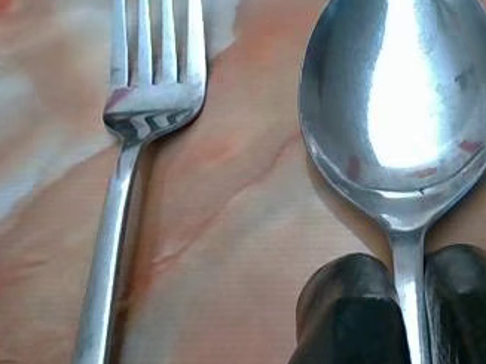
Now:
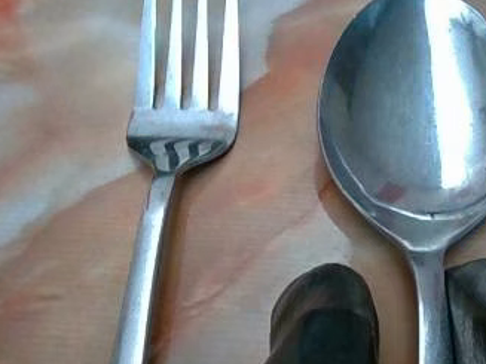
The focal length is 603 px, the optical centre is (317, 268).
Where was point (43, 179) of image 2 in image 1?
[32, 159]
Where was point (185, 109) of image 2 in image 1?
[156, 84]
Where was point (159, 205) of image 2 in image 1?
[126, 176]
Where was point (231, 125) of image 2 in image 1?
[198, 94]
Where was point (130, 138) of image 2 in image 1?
[106, 116]
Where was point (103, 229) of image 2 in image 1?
[83, 199]
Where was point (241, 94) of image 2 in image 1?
[208, 64]
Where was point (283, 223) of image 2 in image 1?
[244, 180]
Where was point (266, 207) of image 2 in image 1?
[229, 166]
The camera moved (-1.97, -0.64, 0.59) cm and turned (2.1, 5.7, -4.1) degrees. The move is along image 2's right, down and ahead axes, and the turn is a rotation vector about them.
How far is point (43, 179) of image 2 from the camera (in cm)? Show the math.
Same point in image 1: (32, 159)
Lens distortion: small
Without the rotation = (32, 159) rotated by (-2.1, -5.7, 4.1) degrees = (-35, 153)
Disparity in x = -35 - 43 = -78 px
Pixels from centre = -35 - 317 = -352 px
Depth = (focal length * move right - pixels from centre * move ahead) / disparity = (603 * (-1.97) - (-352) * 0.59) / (-78) = (-1187.91 - (-207.68)) / (-78) = -980.23 / (-78) = 12.6 cm
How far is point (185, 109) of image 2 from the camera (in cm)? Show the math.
Same point in image 1: (156, 84)
Lens distortion: small
Without the rotation = (156, 84) rotated by (-2.1, -5.7, 4.1) degrees = (105, 89)
Disparity in x = 105 - 185 = -80 px
Pixels from centre = 105 - 317 = -212 px
Depth = (focal length * move right - pixels from centre * move ahead) / disparity = (603 * (-1.97) - (-212) * 0.59) / (-80) = (-1187.91 - (-125.08)) / (-80) = -1062.83 / (-80) = 13.3 cm
